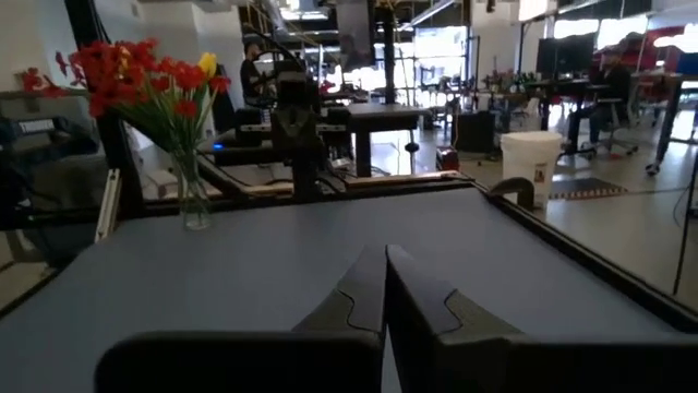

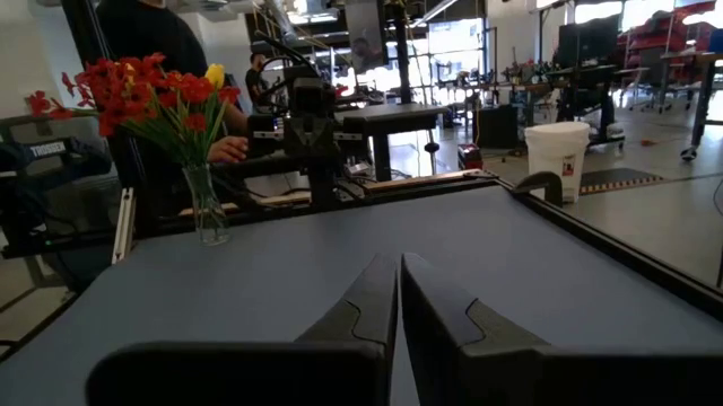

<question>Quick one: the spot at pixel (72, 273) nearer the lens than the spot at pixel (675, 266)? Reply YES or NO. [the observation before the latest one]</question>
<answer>YES.</answer>
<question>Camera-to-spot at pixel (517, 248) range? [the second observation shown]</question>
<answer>50.8 cm.</answer>
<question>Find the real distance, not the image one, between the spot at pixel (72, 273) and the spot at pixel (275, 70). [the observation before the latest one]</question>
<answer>44.6 cm.</answer>
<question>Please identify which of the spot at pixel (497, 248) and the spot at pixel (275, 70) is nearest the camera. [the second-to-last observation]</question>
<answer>The spot at pixel (497, 248).</answer>
